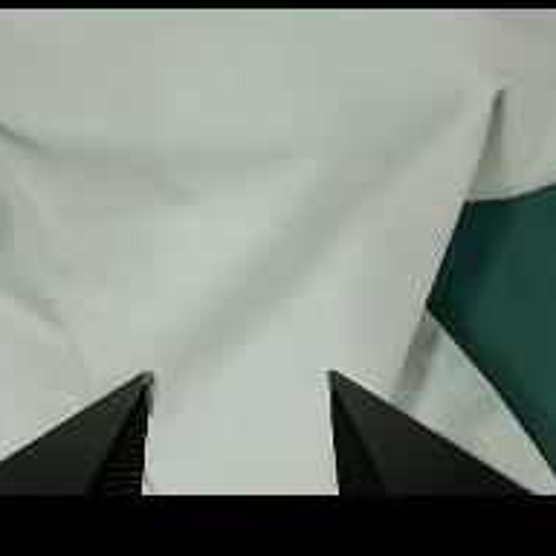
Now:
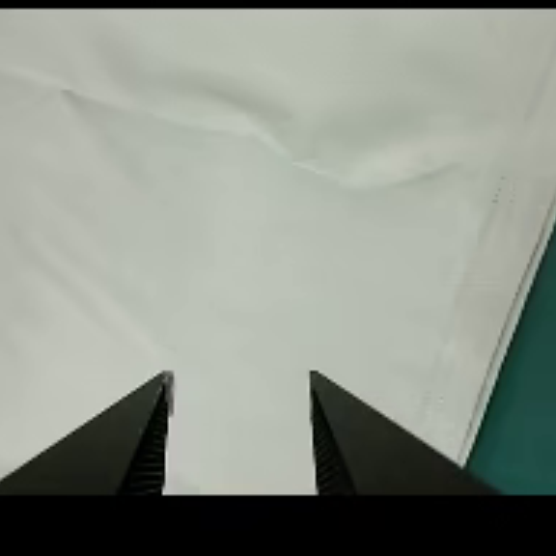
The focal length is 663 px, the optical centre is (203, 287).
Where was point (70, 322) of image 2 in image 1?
hidden
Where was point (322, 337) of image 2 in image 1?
hidden
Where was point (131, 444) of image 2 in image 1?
on the gripper
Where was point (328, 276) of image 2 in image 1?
hidden
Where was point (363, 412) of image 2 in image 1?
on the gripper
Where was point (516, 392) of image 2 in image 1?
out of view
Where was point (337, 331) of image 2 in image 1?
hidden
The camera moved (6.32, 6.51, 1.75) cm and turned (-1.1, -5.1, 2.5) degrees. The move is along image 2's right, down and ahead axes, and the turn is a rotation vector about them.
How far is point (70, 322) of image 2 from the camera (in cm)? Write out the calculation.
Same point in image 1: hidden, so can't triangulate
Depth ≈ 36.4 cm
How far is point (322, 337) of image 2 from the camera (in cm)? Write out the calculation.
Same point in image 1: hidden, so can't triangulate
Depth ≈ 32.2 cm
